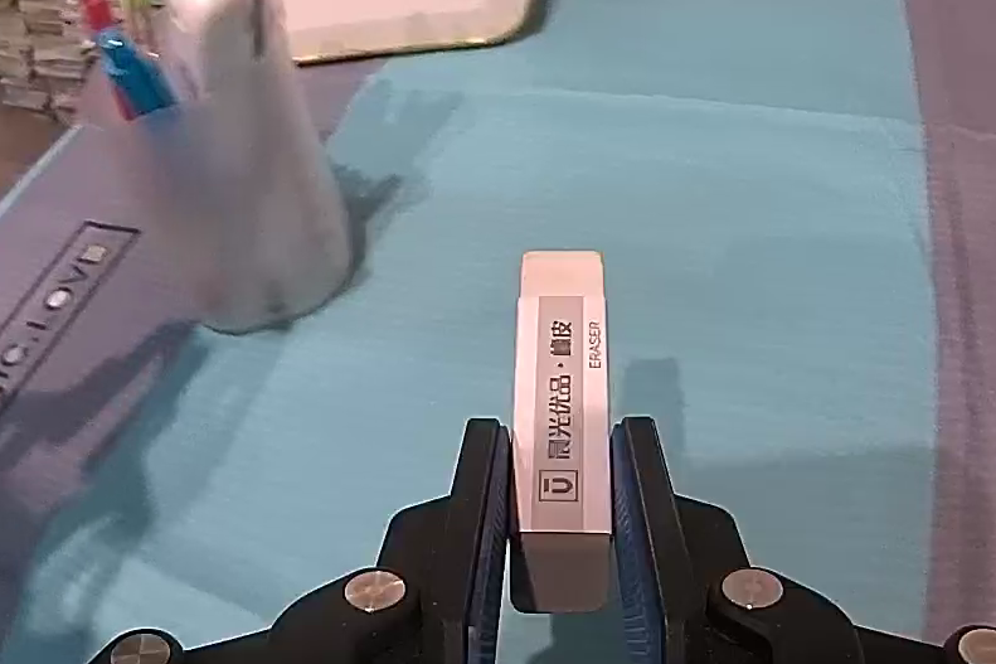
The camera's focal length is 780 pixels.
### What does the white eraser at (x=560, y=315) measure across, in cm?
1.5

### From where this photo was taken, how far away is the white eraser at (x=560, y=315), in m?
0.137

